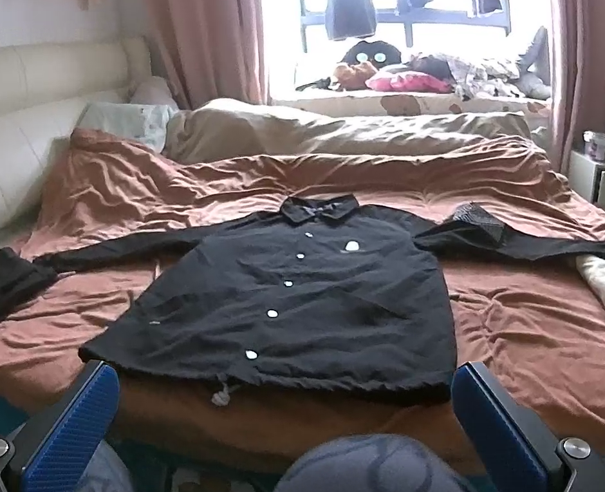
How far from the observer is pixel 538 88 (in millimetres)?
1980

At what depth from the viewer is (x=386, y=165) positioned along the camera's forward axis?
110.4 centimetres

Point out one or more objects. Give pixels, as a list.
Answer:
- black button-up shirt (291, 305)
- rust-brown bedspread (516, 331)

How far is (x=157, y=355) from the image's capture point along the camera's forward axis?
36.8 centimetres

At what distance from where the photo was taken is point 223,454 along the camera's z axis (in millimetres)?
318

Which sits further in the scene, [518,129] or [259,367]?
[518,129]

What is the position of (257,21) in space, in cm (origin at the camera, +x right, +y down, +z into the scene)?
(-21.1, -108.8, 176.0)

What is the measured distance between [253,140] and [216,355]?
1.167 meters

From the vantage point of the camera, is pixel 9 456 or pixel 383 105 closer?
pixel 9 456

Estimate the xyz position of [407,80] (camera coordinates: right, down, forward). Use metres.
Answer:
(0.549, -0.859, 1.962)

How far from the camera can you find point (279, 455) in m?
0.300

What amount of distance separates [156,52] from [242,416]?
2.102 m

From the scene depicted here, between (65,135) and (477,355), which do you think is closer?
(477,355)

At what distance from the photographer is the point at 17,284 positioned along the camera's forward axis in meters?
0.551

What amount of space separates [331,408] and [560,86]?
79.78 inches

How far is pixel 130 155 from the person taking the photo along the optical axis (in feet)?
4.073

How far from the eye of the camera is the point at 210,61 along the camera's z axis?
1.846 metres

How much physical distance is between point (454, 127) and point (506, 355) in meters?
1.147
